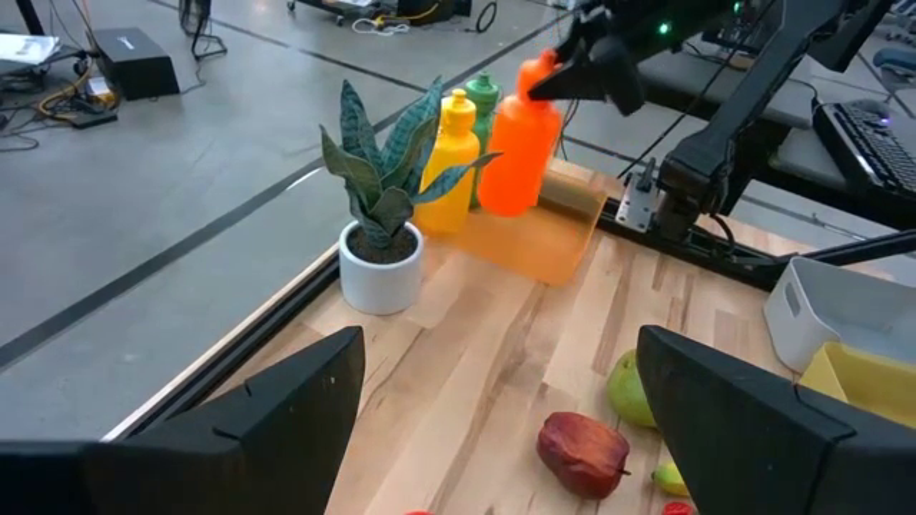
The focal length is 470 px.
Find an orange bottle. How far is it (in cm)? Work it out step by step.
Pixel: (518, 136)
Edges: (497, 215), (552, 50)
Size in the image = √((552 - 497)² + (215 - 50)²) = 174 px
Real size ≈ 19.4 cm
Depth = focal length × real size / size in the image = 470 × 19.4 / 174 = 52.4 cm
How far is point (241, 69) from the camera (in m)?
3.072
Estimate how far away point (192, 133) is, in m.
2.397
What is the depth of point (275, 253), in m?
1.807
